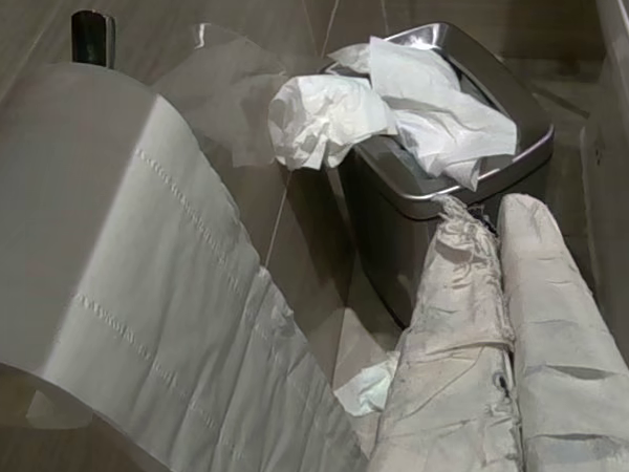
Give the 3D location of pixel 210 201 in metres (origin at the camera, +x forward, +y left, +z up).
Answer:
(0.271, 0.038, 0.013)

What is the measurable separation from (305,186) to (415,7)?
0.506 meters

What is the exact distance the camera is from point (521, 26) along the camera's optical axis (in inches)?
42.26

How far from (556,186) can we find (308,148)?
48.4cm

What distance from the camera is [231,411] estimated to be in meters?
0.295

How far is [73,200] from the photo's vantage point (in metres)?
0.216

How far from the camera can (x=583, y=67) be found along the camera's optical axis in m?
1.095

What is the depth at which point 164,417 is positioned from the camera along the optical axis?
0.803 ft

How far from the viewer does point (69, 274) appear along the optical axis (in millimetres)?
204

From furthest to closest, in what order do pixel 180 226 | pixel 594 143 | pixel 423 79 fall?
pixel 594 143 → pixel 423 79 → pixel 180 226

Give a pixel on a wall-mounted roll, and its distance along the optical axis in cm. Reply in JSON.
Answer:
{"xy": [71, 240], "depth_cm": 20.9}

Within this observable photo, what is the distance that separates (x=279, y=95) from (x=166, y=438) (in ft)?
1.337

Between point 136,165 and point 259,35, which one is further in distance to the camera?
point 259,35

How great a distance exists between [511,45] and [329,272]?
0.554 metres

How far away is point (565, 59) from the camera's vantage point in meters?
1.103

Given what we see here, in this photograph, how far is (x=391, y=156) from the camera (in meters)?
0.634

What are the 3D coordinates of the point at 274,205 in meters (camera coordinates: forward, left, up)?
(0.631, 0.033, 0.027)

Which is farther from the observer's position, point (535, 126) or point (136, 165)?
point (535, 126)
